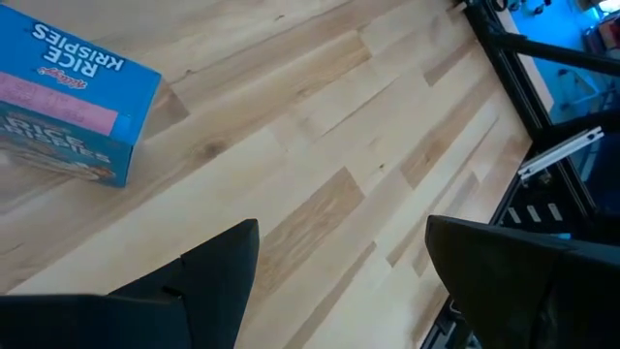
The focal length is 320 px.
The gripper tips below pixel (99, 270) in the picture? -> no
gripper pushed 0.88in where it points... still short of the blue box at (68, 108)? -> yes
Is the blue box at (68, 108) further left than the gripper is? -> yes
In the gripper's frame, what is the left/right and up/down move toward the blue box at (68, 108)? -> left 4.4in / up 1.5in
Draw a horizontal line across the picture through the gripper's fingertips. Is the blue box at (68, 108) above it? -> yes
